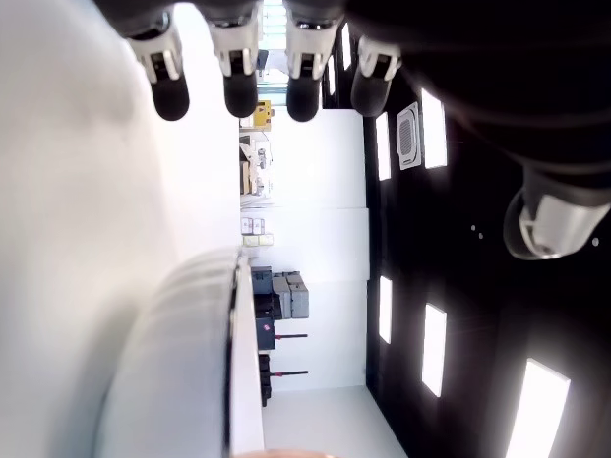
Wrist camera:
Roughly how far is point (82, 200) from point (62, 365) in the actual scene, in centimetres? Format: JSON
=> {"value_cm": 3.8}
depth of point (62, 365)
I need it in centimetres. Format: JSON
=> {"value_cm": 6.6}
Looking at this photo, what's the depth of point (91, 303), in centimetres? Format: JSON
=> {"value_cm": 8.6}
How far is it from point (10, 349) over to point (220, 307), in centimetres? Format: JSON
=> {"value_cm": 4.1}
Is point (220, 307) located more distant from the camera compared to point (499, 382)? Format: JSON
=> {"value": false}
